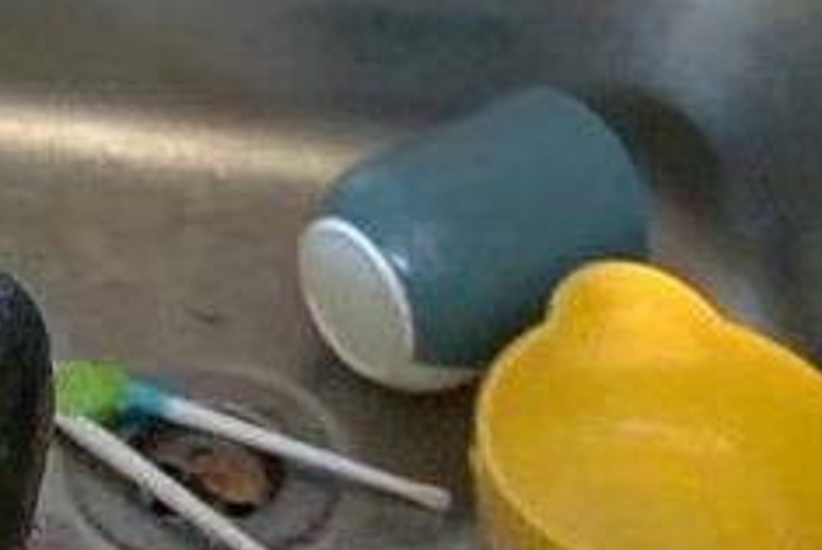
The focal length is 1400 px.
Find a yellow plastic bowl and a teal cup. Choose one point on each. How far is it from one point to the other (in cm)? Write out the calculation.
Yellow plastic bowl: pixel (666, 457), depth ~ 40.7 cm
Teal cup: pixel (438, 246), depth ~ 43.1 cm
Difference across the image ~ 8.9 cm
Depth difference = 43.1 - 40.7 = 2.4 cm
Distance = sqrt(difference across the image**2 + depth difference**2) = sqrt(8.9**2 + 2.4**2) = 9.2 cm
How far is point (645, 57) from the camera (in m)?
0.512
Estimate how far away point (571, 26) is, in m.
0.506
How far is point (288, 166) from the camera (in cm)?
53.1
